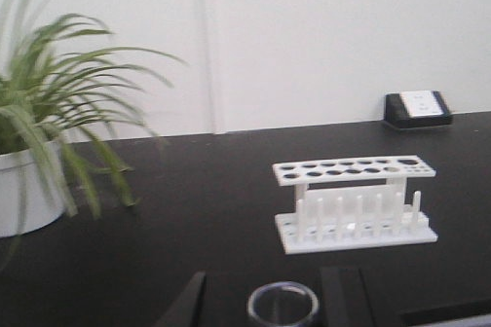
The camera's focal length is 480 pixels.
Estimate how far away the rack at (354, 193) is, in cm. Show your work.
Physical span: about 13.7 cm
Edges: (352, 157), (359, 248)
Span in pixels = sqrt((359 - 352)^2 + (248 - 157)^2) = 91 px
Distance from the camera = focal length * physical span / span in pixels = 480 * 13.7 / 91 = 72.3 cm
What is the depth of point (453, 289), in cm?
57.4
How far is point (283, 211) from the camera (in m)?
0.770
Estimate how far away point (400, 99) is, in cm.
123.2
